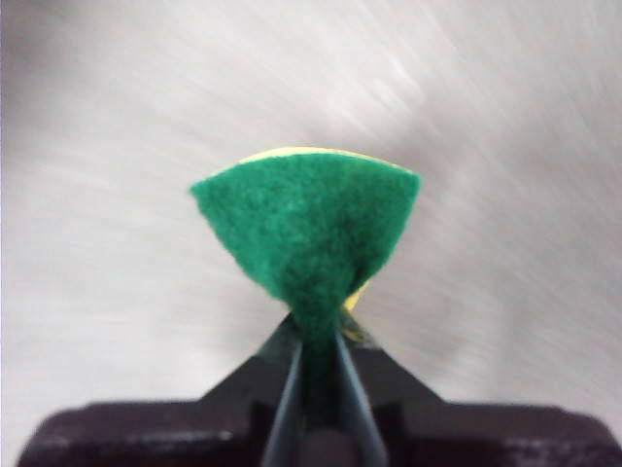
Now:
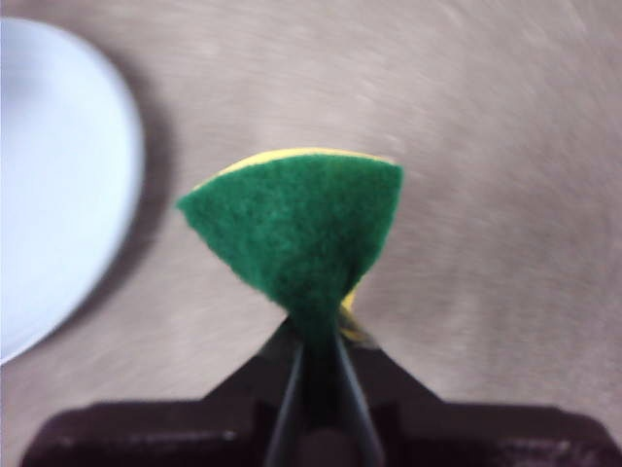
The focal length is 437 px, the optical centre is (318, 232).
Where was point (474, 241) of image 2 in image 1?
[515, 228]
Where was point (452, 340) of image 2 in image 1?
[469, 352]
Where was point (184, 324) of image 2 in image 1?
[131, 297]
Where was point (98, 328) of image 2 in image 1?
[25, 291]
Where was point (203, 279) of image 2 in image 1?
[160, 243]
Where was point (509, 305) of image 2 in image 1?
[548, 315]
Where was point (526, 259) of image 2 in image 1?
[578, 258]
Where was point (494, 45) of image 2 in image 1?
out of view
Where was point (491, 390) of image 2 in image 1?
hidden
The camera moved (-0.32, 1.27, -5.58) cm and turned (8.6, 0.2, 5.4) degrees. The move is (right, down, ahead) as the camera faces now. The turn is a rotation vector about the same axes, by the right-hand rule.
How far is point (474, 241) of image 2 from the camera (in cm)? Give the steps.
In image 1: (515, 228)
Lens distortion: small
Without the rotation = (515, 228) rotated by (-8.6, -0.2, -5.4) degrees = (516, 275)
Disparity in x = 516 - 474 = 42 px
Pixels from centre = 516 - 318 = 198 px
Depth = (focal length * move right - pixels from centre * move ahead) / disparity = (437 * (-0.32) - 198 * (-5.58)) / 42 = (-139.84 - (-1104.84)) / 42 = 965 / 42 = 23.0 cm
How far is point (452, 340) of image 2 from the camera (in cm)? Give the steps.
In image 1: (469, 352)
Lens distortion: small
Without the rotation = (469, 352) rotated by (-8.6, -0.2, -5.4) degrees = (490, 410)
Disparity in y = 410 - 340 = 70 px
Pixels from centre = 410 - 232 = 178 px
Depth = (focal length * move down - pixels from centre * move ahead) / disparity = (437 * 1.27 - 178 * (-5.58)) / 70 = (554.99 - (-993.24)) / 70 = 1548.23 / 70 = 22.1 cm
